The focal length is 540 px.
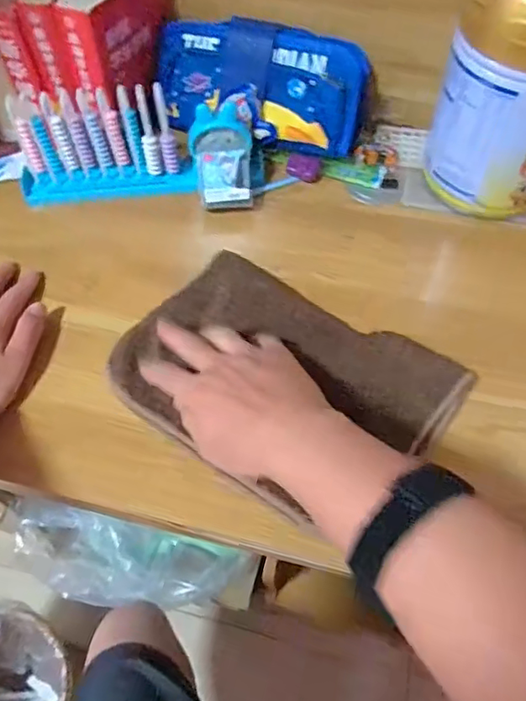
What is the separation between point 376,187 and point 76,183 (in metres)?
0.306

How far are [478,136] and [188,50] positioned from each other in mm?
303

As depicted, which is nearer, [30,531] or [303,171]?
[303,171]

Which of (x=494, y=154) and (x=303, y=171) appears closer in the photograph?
(x=494, y=154)

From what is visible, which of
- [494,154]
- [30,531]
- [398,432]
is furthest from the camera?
[30,531]

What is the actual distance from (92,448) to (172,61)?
402mm

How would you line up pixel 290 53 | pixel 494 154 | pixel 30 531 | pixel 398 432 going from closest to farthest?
pixel 398 432, pixel 494 154, pixel 290 53, pixel 30 531

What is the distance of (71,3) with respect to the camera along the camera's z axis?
47.2cm

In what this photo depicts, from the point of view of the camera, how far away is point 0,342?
0.427m

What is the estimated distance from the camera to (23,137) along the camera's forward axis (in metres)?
0.509

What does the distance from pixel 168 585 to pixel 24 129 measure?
22.64 inches

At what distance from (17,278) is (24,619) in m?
0.508

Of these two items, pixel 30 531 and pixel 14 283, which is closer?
pixel 14 283

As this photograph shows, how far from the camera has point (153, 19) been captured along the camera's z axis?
541 mm

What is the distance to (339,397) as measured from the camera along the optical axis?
0.409 m

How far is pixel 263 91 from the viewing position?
53.9cm

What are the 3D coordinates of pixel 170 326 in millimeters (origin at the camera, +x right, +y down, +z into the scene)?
(-74, -19, 438)

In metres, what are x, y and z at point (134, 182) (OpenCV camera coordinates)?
(-0.132, -0.171, 0.555)

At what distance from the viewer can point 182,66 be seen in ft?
1.846

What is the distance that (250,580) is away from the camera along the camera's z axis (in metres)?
0.787

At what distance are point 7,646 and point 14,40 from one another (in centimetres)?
79.8

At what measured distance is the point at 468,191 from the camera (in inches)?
19.69

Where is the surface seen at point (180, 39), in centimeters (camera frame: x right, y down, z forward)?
(-8.5, -31.9, 55.7)
